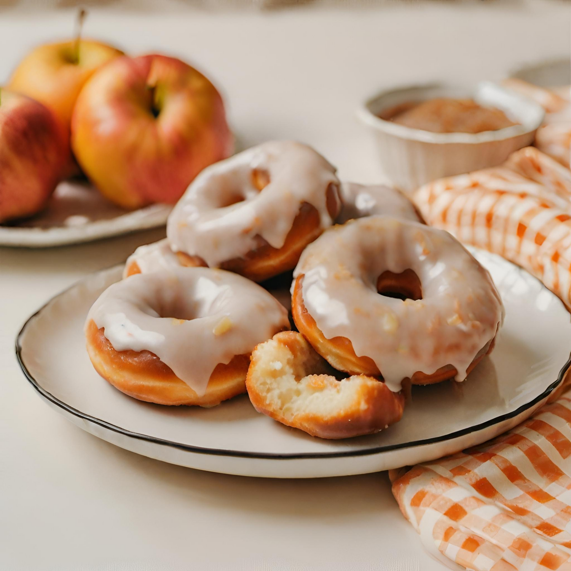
Tell me the actual length of the white ramekin at 446,148. Measure in m. Digits only.
0.10

gripper aperture needed for the glazed donut at 386,322, in m? Digits only.
0.08

Any idea how wide the red and yellow apple at 148,129 is, in m? Digits only.
0.08

What is the true length of the apple sauce in dish at 447,116, not its size in pixels, in m? Digits only.
0.08

What's the end-to-end length of the torn donut piece at 317,391, in m? Digits only.
0.06

